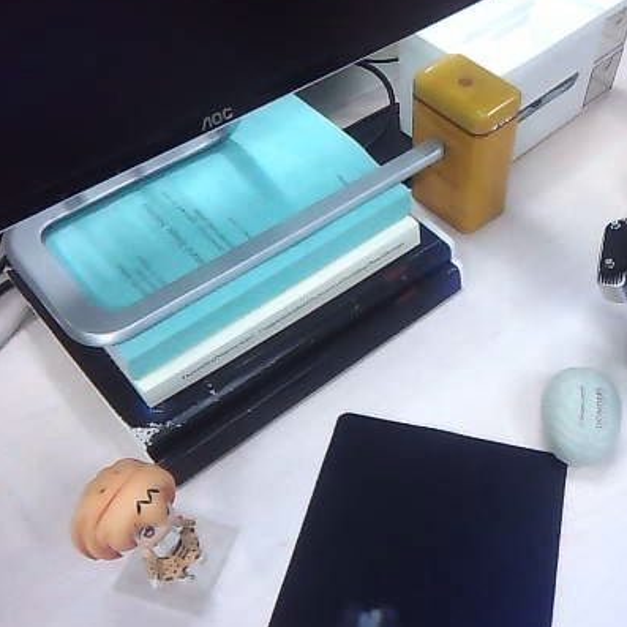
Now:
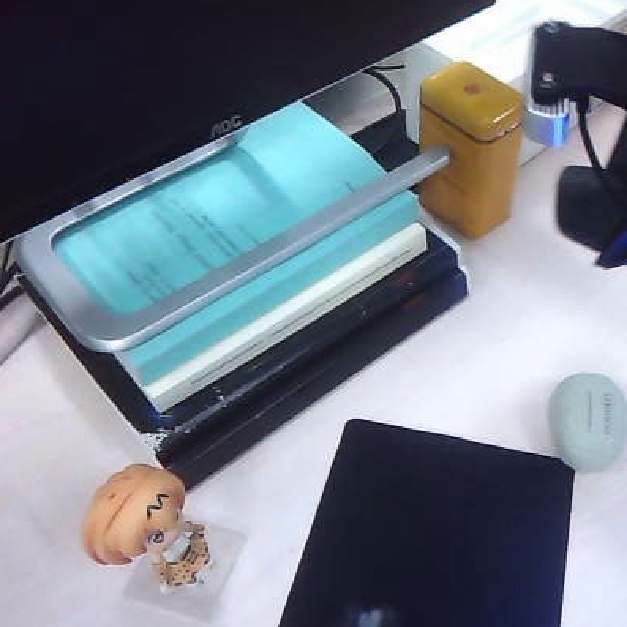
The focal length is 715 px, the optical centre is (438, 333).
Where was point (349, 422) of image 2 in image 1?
[342, 416]
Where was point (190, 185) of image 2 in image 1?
[181, 178]
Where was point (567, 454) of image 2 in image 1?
[560, 448]
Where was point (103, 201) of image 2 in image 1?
[93, 194]
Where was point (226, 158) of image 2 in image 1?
[218, 151]
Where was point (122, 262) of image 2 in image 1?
[113, 256]
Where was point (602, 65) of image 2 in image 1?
moved
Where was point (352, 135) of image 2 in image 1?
[346, 128]
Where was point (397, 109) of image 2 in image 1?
[390, 103]
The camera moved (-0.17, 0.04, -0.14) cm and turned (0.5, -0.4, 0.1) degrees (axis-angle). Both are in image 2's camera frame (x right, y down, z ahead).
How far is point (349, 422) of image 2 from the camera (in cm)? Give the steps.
Match in image 1: (342, 416)
Lens distortion: small
Without the rotation = (342, 416) rotated by (-0.5, 0.4, -0.1) degrees = (347, 422)
Parallax in x = 347 − 349 = -2 px, too small to triangulate
Depth by eye ≈ 56.4 cm
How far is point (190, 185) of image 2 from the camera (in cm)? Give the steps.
Match in image 1: (181, 178)
Lens distortion: small
Without the rotation = (181, 178) rotated by (-0.5, 0.4, -0.1) degrees = (187, 185)
Parallax in x = 187 − 190 = -3 px, too small to triangulate
Depth by eye ≈ 57.5 cm
